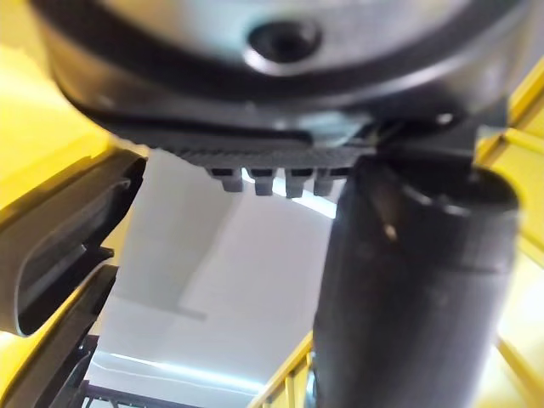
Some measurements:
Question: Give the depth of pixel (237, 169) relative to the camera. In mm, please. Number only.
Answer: 89

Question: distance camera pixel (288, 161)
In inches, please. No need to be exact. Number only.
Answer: 3

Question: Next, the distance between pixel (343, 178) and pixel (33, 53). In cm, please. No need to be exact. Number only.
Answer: 23

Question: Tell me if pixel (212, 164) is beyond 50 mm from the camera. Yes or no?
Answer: Yes

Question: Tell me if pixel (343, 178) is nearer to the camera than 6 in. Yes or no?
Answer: Yes

